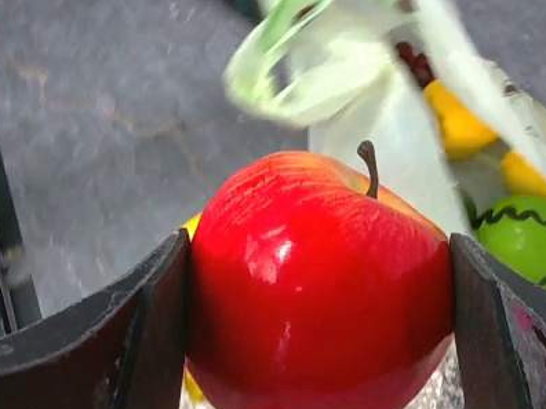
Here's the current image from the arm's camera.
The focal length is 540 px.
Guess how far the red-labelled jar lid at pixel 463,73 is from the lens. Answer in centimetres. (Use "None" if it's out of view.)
None

Give me the range from the camera to pixel 102,112. Answer in centimetres.
59.2

Where in the image do you see the red apple, and how far from the camera (in centimetres)? (Use "None" if it's out of view.)
316,285, 11.9 cm

